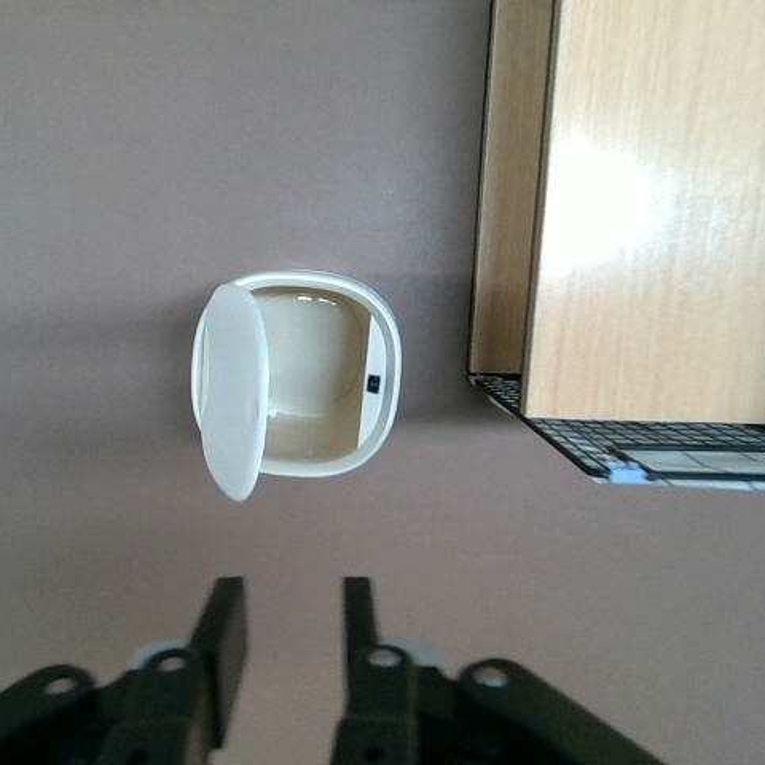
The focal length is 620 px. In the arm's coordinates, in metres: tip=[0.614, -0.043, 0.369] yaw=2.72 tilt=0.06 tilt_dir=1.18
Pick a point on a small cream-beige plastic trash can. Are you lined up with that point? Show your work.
Small cream-beige plastic trash can: pixel (298, 380)
Going straight down, the gripper lands at: (326, 367)
Gap right in the picture ≈ -0.022 m
Gap up in the picture ≈ -0.011 m
Picture right, in the arm's axes = (cos(yaw), sin(yaw)) = (cos(2.72), sin(2.72)) = (-0.912, 0.409)
Picture up, in the arm's axes = (-sin(yaw), cos(yaw)) = (-0.409, -0.912)
Move = gap right × picture right + gap up × picture up = -0.022 × (-0.912, 0.409) + (-0.011) × (-0.409, -0.912) = (0.025, 0.001) m
Target = tip + move = (0.614, -0.043) + (0.025, 0.001) = (0.639, -0.042) m
Length of the move = √(0.025² + 0.001²) = 0.025 m
Lined up (within 0.02 m)? 0.025 ≥ 0.02, so no
